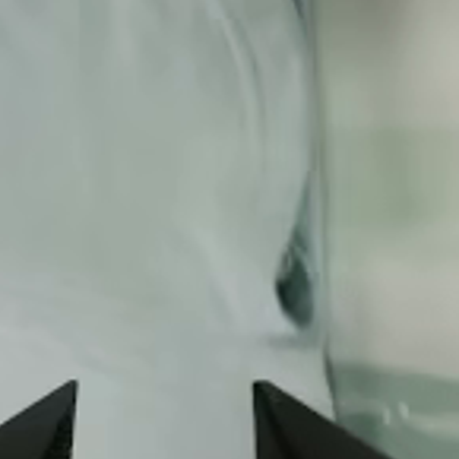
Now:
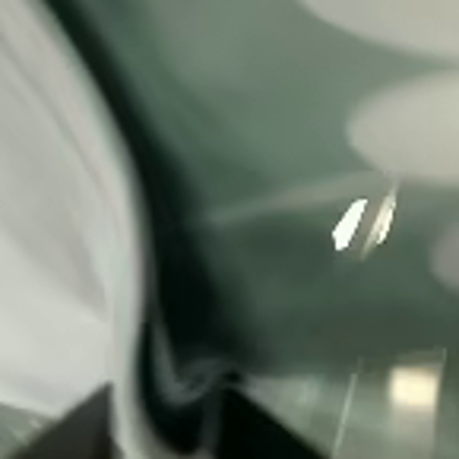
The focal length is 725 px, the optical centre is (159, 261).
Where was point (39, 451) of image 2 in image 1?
on the gripper
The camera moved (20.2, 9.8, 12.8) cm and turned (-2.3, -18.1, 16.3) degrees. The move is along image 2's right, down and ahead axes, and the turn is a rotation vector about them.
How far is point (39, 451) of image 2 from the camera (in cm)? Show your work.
Match in image 1: it moves with the camera, so can't triangulate
Depth by eye ≈ 14.7 cm
